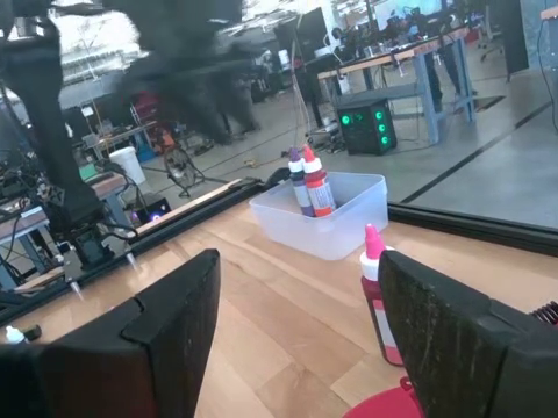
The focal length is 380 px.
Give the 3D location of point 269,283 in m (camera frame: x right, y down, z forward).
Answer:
(-0.013, 0.096, 0.483)

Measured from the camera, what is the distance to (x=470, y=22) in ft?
11.06

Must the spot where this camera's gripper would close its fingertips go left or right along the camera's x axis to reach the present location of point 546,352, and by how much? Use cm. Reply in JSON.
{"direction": "right", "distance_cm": 3.2}

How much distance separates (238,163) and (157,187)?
90.5cm

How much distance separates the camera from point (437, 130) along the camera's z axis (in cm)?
346.6

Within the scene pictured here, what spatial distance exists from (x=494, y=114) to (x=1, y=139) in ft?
12.65

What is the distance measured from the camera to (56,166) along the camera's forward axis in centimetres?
61.3

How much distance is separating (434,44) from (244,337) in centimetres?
362.8

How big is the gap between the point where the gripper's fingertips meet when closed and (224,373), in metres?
0.29

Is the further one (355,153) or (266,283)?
(355,153)

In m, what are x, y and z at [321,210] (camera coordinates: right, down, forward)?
(0.057, 0.002, 0.511)

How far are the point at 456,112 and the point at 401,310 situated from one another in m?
3.96

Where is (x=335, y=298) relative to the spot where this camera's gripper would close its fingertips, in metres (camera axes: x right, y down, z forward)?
(0.053, 0.080, 0.300)

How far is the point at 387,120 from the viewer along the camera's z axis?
349.6 cm

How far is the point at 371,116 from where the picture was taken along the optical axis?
3.49 metres

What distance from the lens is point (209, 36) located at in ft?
1.22

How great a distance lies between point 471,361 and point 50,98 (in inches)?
25.96

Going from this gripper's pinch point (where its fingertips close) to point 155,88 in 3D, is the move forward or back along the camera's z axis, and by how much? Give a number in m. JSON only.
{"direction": "forward", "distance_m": 0.229}

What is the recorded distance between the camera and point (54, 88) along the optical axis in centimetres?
56.4

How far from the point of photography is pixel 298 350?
1.171 feet

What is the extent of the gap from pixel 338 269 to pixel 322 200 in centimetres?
9.8

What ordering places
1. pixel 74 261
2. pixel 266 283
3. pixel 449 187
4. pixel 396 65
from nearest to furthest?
pixel 266 283 → pixel 74 261 → pixel 449 187 → pixel 396 65

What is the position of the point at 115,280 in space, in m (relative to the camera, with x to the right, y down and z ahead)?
(-0.289, 0.126, 0.657)

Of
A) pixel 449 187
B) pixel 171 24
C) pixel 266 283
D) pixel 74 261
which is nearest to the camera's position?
pixel 171 24

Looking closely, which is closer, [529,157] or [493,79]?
[529,157]

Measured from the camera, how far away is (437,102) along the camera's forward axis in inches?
135.97

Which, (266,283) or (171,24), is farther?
(266,283)
